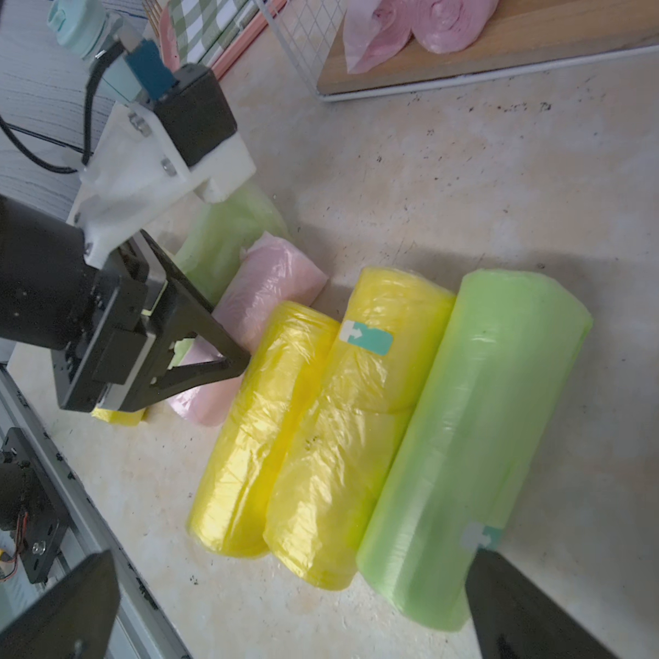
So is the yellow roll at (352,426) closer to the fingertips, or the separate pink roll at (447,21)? The yellow roll is nearest.
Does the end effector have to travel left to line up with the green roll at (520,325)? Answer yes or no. No.
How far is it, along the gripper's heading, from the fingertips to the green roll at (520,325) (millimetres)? Roughly 60 mm.
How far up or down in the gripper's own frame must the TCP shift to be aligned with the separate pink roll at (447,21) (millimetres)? Shift 147 mm up.
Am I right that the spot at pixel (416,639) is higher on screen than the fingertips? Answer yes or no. No.
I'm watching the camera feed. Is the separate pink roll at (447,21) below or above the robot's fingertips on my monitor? The separate pink roll at (447,21) appears above the robot's fingertips in the image.
